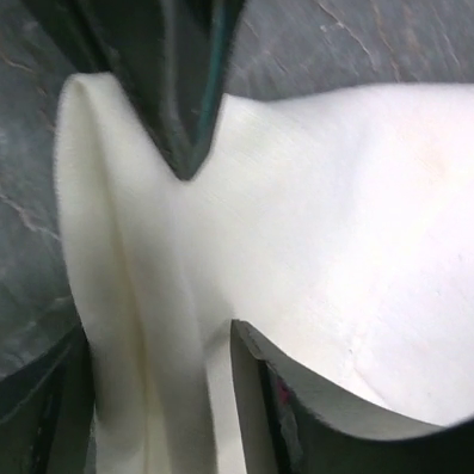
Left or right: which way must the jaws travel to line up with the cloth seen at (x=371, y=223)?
right
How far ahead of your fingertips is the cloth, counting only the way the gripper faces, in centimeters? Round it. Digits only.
6
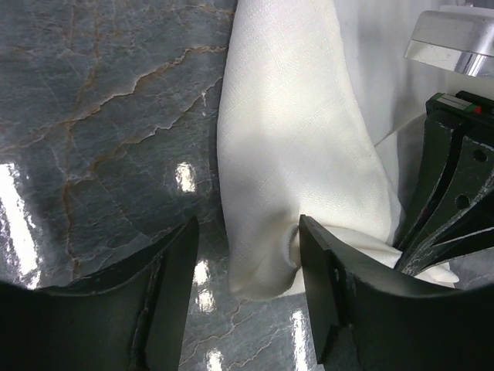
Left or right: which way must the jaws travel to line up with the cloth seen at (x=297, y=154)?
right
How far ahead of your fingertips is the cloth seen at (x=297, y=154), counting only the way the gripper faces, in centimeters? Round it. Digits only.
4
